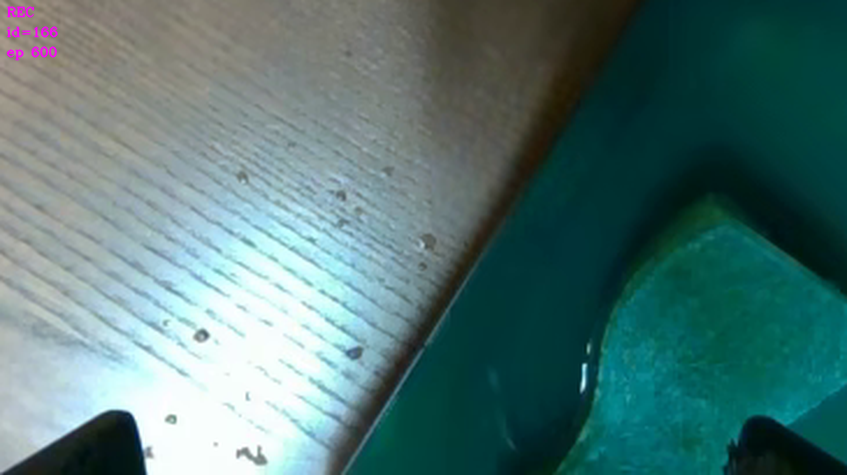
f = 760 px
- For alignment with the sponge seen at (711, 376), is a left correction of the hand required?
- No
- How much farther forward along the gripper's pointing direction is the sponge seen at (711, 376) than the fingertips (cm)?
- Approximately 9.0 cm
